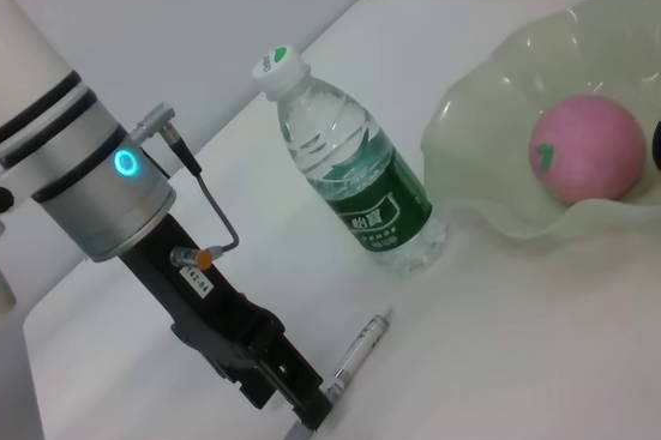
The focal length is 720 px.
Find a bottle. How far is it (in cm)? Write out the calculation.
Position in the image: (355, 168)
Edges: (267, 54), (428, 263)
Size in the image = √((428 − 267)² + (263 − 54)²) = 264 px
Real size ≈ 17.9 cm
Depth = focal length × real size / size in the image = 720 × 17.9 / 264 = 48.8 cm
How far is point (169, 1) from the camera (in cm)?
83.8
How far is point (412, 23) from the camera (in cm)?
78.3
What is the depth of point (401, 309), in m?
0.482
